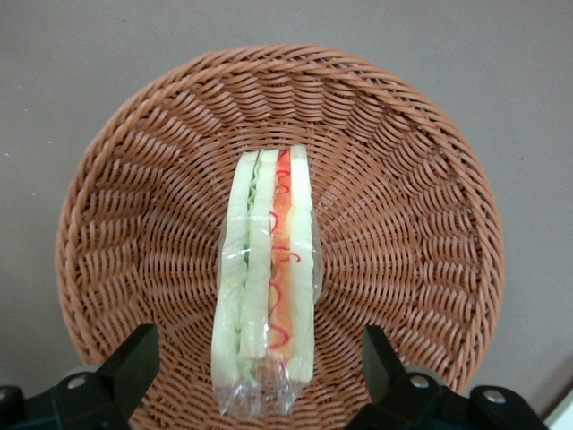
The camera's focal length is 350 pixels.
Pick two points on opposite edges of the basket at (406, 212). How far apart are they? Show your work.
True size ≈ 28.7 cm
Edge pixels: (57, 237), (501, 237)
Size in the image = 501 - 57 = 444 px
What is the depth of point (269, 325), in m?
0.163
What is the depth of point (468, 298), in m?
0.232
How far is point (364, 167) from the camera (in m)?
0.257
